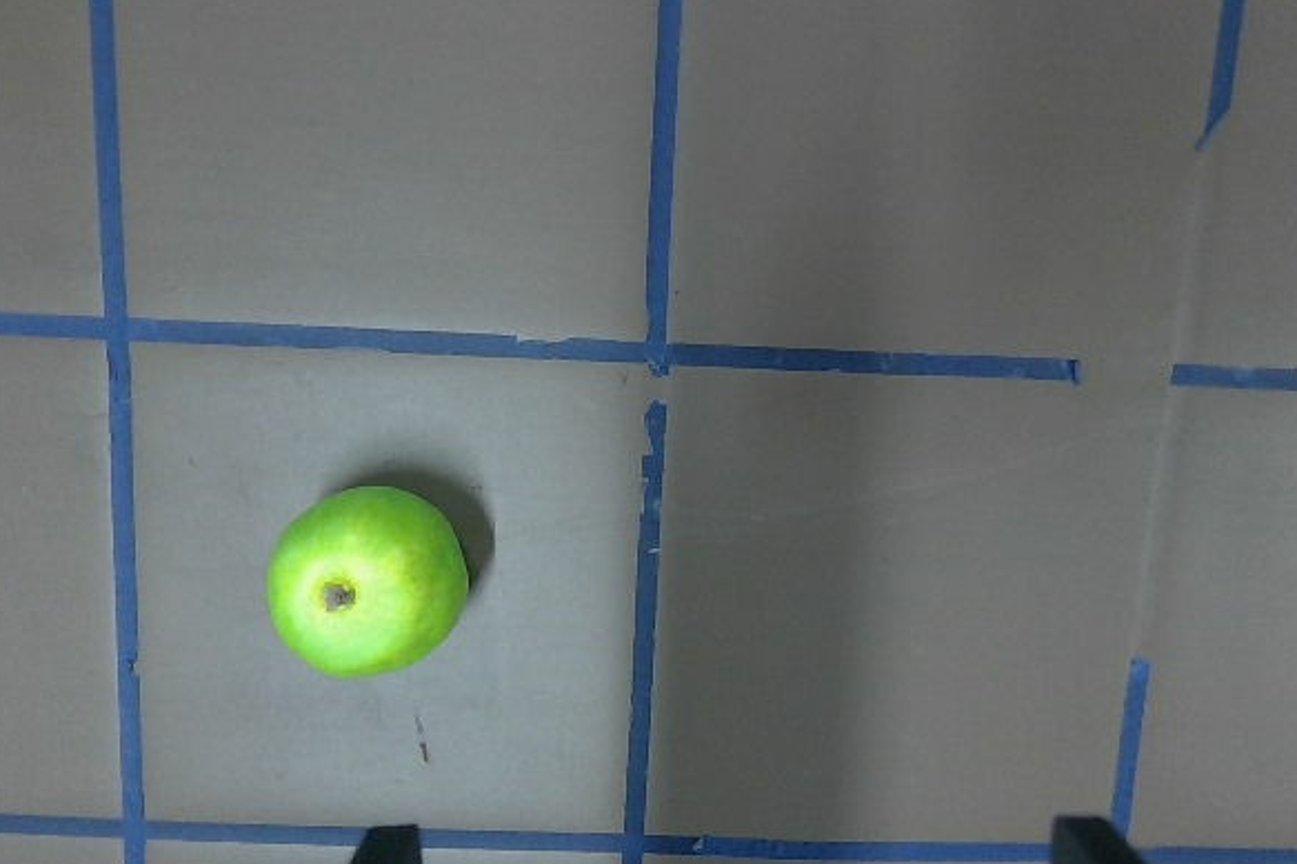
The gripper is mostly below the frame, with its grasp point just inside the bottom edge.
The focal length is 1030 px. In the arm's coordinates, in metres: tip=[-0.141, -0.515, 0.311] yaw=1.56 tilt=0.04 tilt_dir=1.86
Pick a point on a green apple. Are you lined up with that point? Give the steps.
Green apple: at (367, 580)
Where the gripper would land: (654, 528)
Error right in the image: about -0.118 m
Error up in the image: about -0.008 m
Image right, in the arm's axes = (cos(yaw), sin(yaw)) = (cos(1.56), sin(1.56)) = (0.011, 1.000)
Image up, in the arm's axes = (-sin(yaw), cos(yaw)) = (-1.000, 0.011)
Move = error right * image right + error up * image up = -0.118 * (0.011, 1.000) + (-0.008) * (-1.000, 0.011) = (0.007, -0.118) m
Goal = tip + move = (-0.141, -0.515) + (0.007, -0.118) = (-0.134, -0.633) m
Distance to move = sqrt(0.007^2 + (-0.118)^2) = 0.118 m
Lined up (within 0.02 m)? 0.118 >= 0.02, so no
